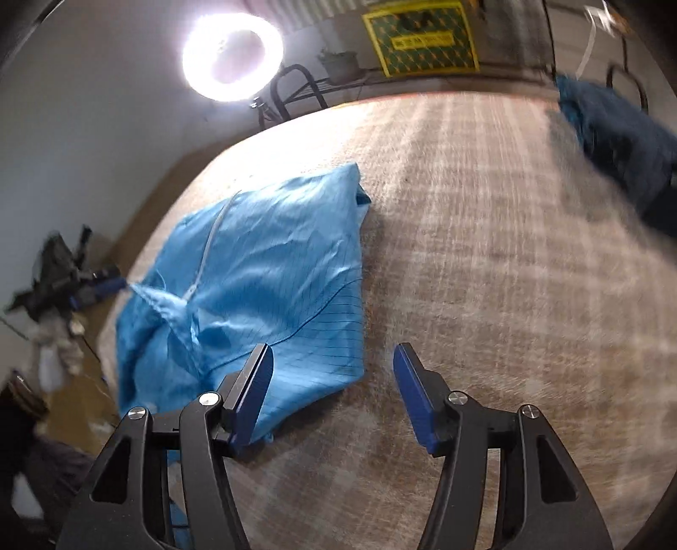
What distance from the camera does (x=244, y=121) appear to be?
1744 mm

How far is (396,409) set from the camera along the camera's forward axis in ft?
0.457

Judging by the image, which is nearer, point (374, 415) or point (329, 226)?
point (374, 415)

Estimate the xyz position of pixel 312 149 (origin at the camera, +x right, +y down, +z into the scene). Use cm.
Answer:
(-3.1, -19.4, 35.0)

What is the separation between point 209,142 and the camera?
2046mm

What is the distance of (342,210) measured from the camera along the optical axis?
0.191 meters

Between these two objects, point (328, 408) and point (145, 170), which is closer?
point (328, 408)

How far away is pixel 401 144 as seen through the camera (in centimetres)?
27.9

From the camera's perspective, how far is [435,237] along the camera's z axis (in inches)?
7.59

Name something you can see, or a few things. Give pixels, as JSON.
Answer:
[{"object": "yellow-green box", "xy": [418, 36]}, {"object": "ring light", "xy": [232, 55]}, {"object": "dark blue garment", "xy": [622, 140]}]

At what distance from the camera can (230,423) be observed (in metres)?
0.067

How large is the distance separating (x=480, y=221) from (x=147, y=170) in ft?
9.340

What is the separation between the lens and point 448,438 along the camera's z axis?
0.199 feet

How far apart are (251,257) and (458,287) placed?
0.167m

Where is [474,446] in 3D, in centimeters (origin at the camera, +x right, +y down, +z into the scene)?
(3.8, 4.5, 5.2)

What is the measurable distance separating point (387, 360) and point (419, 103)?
1.295 ft

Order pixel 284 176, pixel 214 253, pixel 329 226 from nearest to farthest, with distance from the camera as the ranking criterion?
pixel 329 226
pixel 214 253
pixel 284 176

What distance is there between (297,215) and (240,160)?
1.218ft
